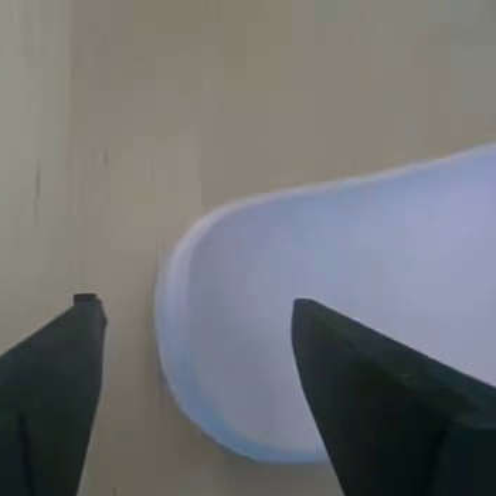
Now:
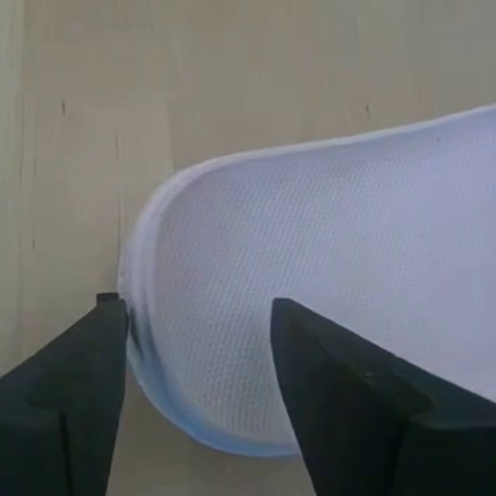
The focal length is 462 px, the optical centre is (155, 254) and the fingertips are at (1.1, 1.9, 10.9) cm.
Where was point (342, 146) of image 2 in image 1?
[354, 185]
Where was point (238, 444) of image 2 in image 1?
[268, 451]
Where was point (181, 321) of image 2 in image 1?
[212, 342]
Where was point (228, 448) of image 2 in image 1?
[258, 455]
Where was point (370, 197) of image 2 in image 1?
[380, 231]
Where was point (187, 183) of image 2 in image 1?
[217, 219]
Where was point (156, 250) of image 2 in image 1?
[190, 275]
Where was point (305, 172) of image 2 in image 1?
[320, 209]
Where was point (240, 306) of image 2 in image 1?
[266, 323]
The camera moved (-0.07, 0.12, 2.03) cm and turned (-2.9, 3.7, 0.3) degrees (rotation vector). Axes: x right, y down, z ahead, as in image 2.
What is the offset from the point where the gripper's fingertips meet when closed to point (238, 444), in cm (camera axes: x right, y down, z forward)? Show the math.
Match in image 1: (268, 451)
Lens distortion: small
With the camera's turn undone = (268, 451) rotated by (2.9, -3.7, -0.3) degrees = (236, 421)
Disparity in y = 421 − 444 = -23 px
Pixels from centre = 421 − 254 = 167 px
Depth = (focal length × move down − pixels from centre × move ahead) ÷ disparity = (462 × 0.12 − 167 × 2.03) ÷ (-23) = (55.44 − 339.01) ÷ (-23) = -283.57 ÷ (-23) = 12.3 cm
Right of the camera = (x − centre x) × depth ÷ focal length = (238 − 155) × 12.3 ÷ 462 = 2.2 cm
Down from the camera = (y − centre y) × depth ÷ focal length = (444 − 254) × 12.3 ÷ 462 = 5.1 cm
From the fingertips = (right, down, depth) − fingertips = (2.2, 5.1, 12.3) − (1.1, 1.9, 10.9) = (1.1, 3.2, 1.4) cm
Between the fingers? no
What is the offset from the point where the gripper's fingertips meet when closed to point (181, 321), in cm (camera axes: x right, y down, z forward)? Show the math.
Match in image 1: (212, 342)
Lens distortion: small
With the camera's turn undone = (212, 342) rotated by (2.9, -3.7, -0.3) degrees = (182, 317)
Disparity in y = 317 − 321 = -4 px, too small to triangulate
Estimated depth ≈ 11.4 cm
Right of the camera = (x − centre x) × depth ÷ focal length = (181 − 155) × 11.4 ÷ 462 = 0.6 cm
Down from the camera = (y − centre y) × depth ÷ focal length = (321 − 254) × 11.4 ÷ 462 = 1.7 cm
From the fingertips = (right, down, depth) − fingertips = (0.6, 1.7, 11.4) − (1.1, 1.9, 10.9) = (-0.5, -0.2, 0.5) cm
Between the fingers? maybe
